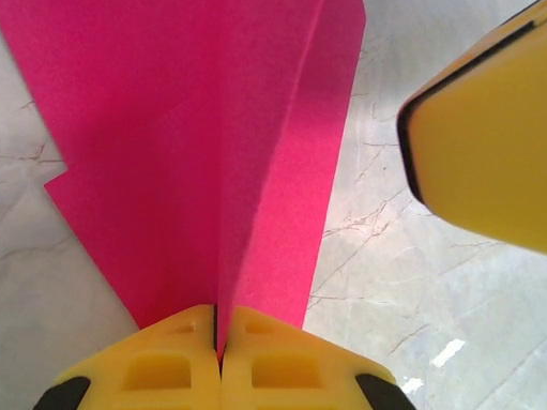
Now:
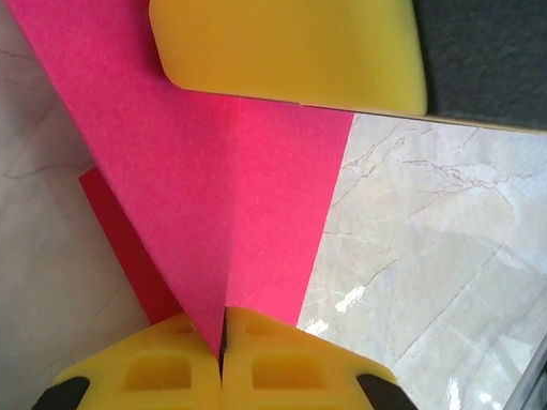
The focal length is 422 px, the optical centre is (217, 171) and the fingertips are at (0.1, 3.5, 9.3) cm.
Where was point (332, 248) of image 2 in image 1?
[340, 315]
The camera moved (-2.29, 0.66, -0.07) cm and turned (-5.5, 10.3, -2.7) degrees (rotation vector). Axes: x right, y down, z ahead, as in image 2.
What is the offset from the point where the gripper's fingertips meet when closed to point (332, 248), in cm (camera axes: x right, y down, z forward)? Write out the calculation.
In image 1: (340, 315)
Lens distortion: small
Corrected for the turn = (340, 315) rotated by (5.5, -10.3, 2.7) degrees = (253, 271)
Parallax in x = 253 - 332 = -79 px
Pixels from centre = 253 - 217 = 36 px
Depth = (focal length × move right - pixels from centre × move ahead) / parallax = (422 × (-2.29) - 36 × (-0.07)) / (-79) = (-966.38 - (-2.52)) / (-79) = -963.86 / (-79) = 12.2 cm
Right of the camera = (x - centre x) × depth / focal length = (332 - 217) × 12.2 / 422 = 3.3 cm
Down from the camera = (y - centre y) × depth / focal length = (248 - 171) × 12.2 / 422 = 2.2 cm
From the fingertips = (right, down, depth) - fingertips = (3.3, 2.2, 12.2) - (0.1, 3.5, 9.3) = (3.2, -1.3, 2.9) cm
Would closing now pinch that exact spot? no
